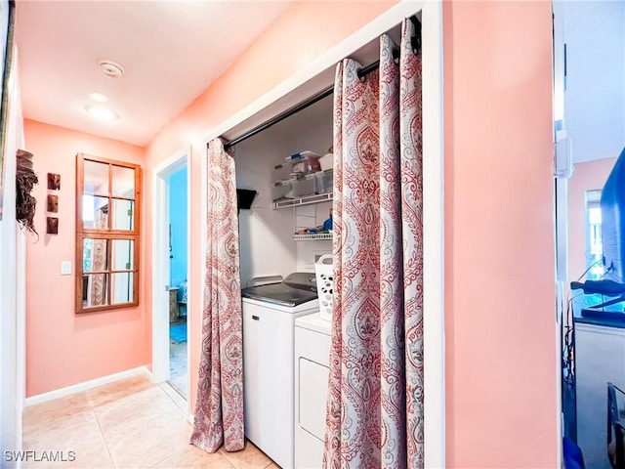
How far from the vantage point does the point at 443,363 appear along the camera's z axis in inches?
32.3

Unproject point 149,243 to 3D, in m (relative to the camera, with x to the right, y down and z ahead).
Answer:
(-1.67, 0.10, 2.89)

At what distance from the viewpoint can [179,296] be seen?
16.3 ft

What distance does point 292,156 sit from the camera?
225 centimetres

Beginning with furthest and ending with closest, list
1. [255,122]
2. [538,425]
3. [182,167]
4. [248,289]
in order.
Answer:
[182,167] > [248,289] > [255,122] > [538,425]

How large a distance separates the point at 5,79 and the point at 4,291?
884mm

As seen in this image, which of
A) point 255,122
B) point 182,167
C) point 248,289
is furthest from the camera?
point 182,167

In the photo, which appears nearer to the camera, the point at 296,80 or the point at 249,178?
the point at 296,80

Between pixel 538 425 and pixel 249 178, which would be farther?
pixel 249 178

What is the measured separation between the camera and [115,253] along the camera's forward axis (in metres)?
2.88

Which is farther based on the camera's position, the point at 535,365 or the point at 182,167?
the point at 182,167

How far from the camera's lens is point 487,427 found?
0.76 metres

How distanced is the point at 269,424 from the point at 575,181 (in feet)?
13.5

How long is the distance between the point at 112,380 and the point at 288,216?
7.93 feet

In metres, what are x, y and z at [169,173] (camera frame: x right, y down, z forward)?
(-1.38, -0.59, 2.72)

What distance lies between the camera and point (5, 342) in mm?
1239

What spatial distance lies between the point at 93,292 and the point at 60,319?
32 cm

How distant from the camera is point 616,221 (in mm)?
999

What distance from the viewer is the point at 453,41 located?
84cm

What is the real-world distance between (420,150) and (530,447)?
840 mm

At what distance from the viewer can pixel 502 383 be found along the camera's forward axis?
0.74 m

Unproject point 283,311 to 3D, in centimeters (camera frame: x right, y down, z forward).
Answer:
(-16, 43, 158)

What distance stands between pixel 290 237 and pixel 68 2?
193 centimetres
